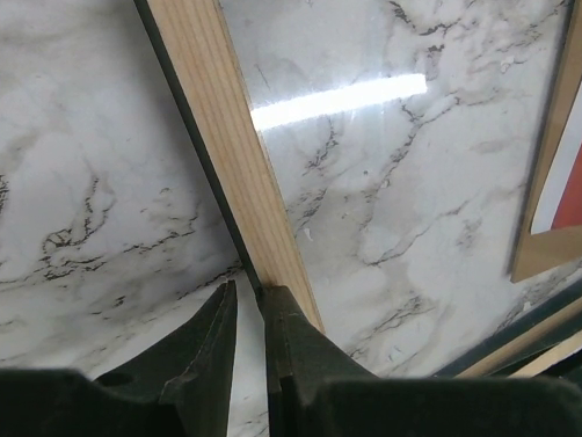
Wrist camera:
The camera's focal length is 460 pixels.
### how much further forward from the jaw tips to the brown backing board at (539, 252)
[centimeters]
6.4 cm ahead.

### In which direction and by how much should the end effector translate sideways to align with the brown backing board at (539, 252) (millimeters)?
Just about 145 mm right.

